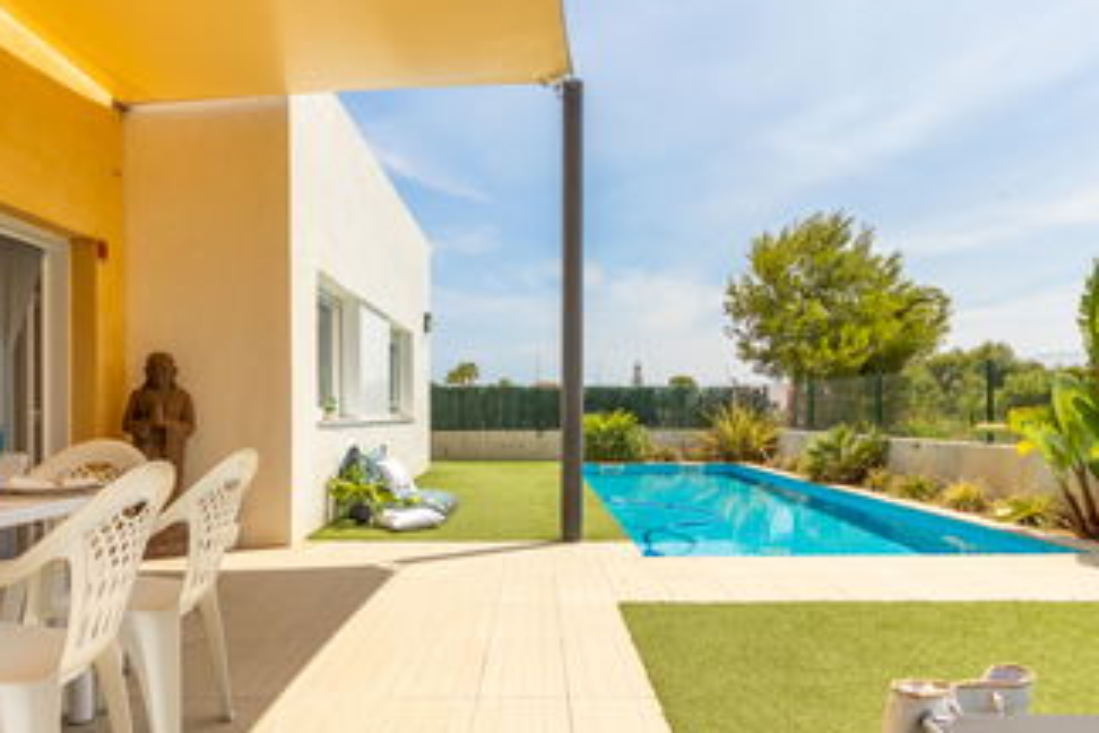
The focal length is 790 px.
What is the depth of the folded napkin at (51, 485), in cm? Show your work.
Opposite edges: (1, 485), (102, 485)
True size ~ 37.1 cm
Size in the image = 102 - 1 = 101 px
Depth = focal length * true size / size in the image = 790 * 37.1 / 101 = 290.2 cm
